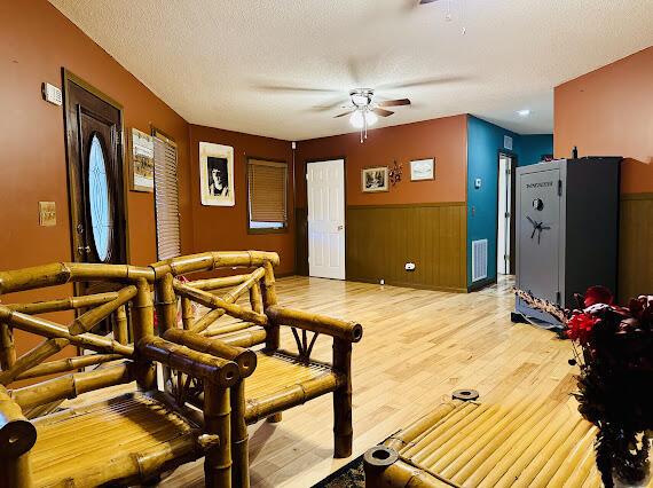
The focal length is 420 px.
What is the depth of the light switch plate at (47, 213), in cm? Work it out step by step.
Edge pixels: (47, 201), (47, 226)
Actual size ≈ 16.0 cm
Size in the image = 226 - 201 = 25 px
Distance from the camera = focal length * actual size / size in the image = 420 * 16.0 / 25 = 268.8 cm
